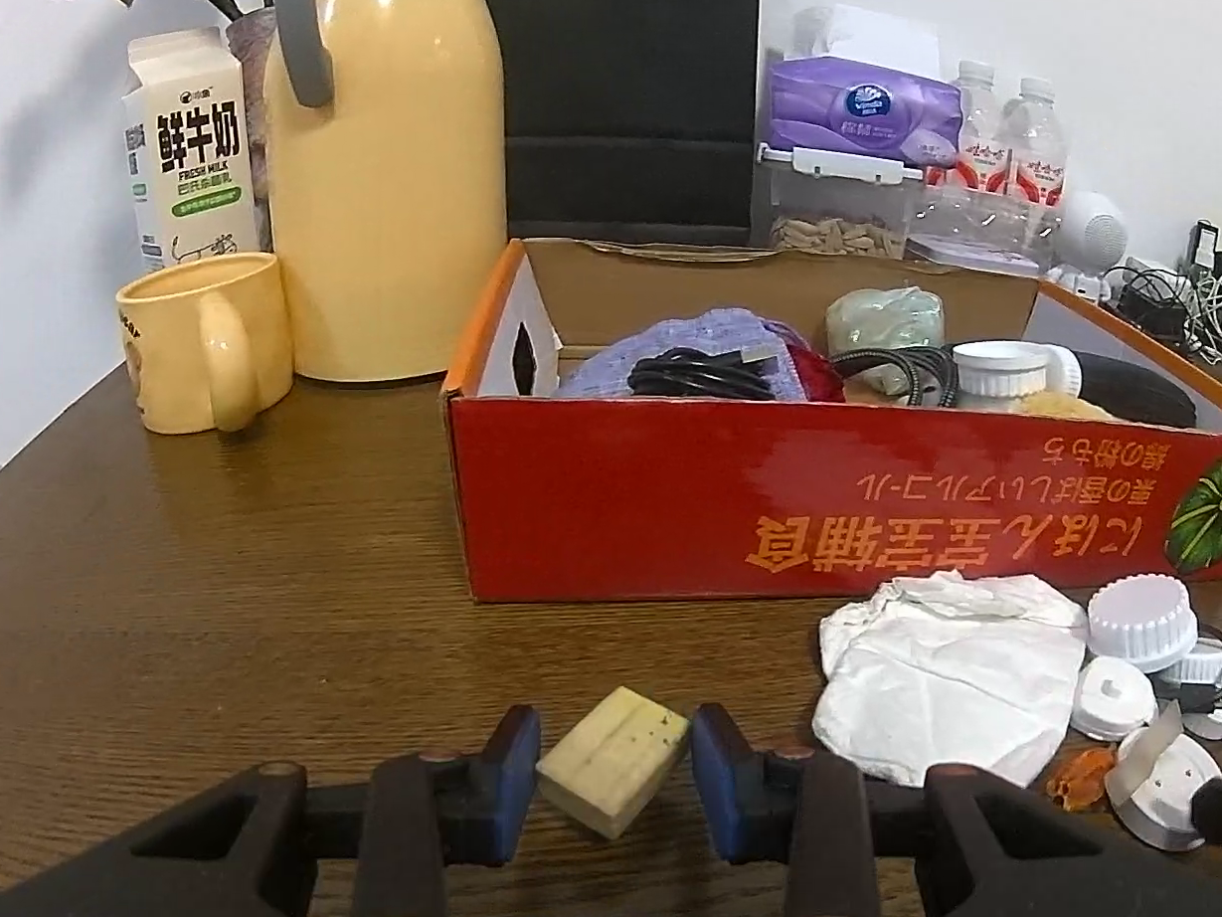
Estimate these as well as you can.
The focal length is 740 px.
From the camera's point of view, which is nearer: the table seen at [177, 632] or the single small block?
the single small block
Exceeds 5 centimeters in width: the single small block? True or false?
false
